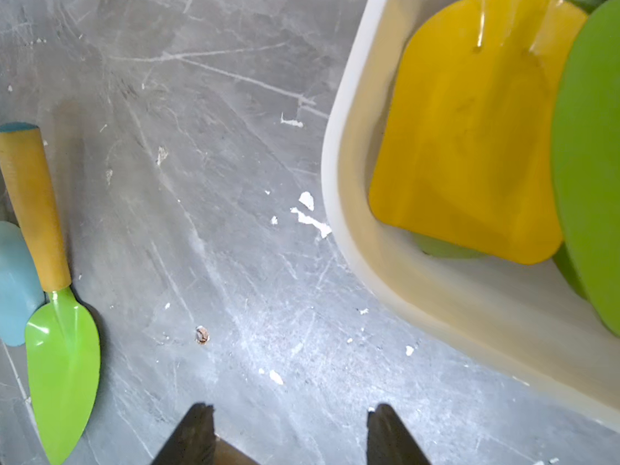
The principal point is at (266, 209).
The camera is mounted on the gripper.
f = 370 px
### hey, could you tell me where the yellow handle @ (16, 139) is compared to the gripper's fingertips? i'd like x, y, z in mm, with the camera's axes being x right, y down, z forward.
(-159, -91, 126)

